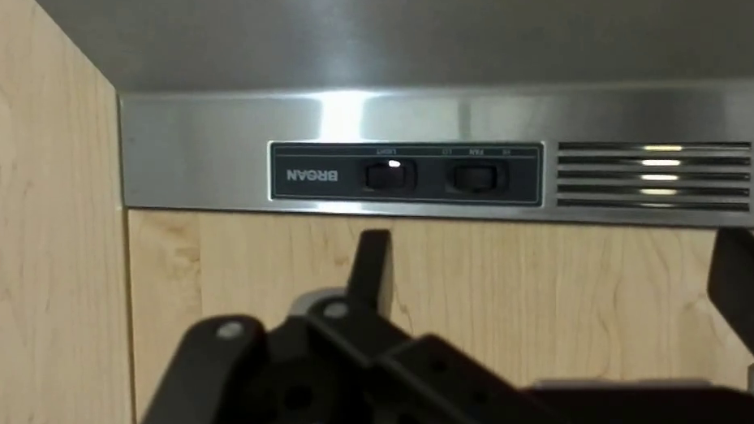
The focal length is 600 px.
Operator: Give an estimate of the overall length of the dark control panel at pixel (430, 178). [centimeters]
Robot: I'd guess 14.7 centimeters.
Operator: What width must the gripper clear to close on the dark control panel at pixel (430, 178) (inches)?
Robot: 1.2 inches or so.
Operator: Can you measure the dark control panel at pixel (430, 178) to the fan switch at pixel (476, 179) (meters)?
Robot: Best guess: 0.024 meters.
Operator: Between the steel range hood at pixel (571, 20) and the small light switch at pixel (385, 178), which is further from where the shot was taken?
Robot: The small light switch, by depth.
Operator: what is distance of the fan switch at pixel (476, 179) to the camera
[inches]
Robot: The camera is 11.3 inches from the fan switch at pixel (476, 179).
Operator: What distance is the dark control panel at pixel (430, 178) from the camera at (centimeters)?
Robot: Close to 29.6 centimeters.
